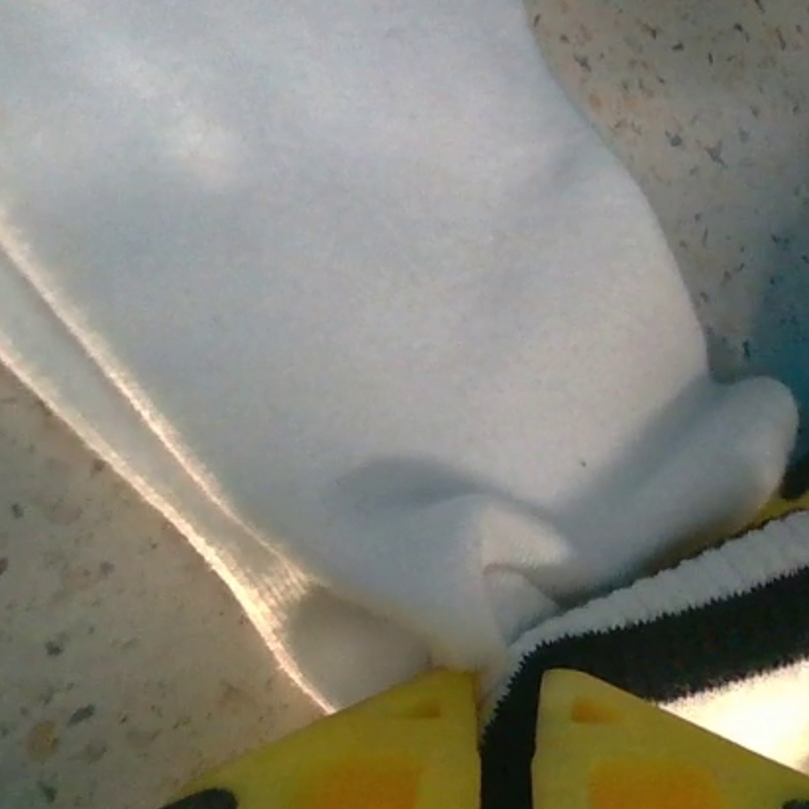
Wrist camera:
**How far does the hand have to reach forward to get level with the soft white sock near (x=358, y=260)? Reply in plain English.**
Along the gripper's pointing direction, the soft white sock lies ahead of the fingertips by 0.031 m.

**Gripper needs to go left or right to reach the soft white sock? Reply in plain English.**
In this image, the soft white sock sits on the gripper's left.

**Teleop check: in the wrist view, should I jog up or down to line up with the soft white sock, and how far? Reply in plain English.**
Relative to where the jaws point in the wrist view, the soft white sock is 0.048 m up.

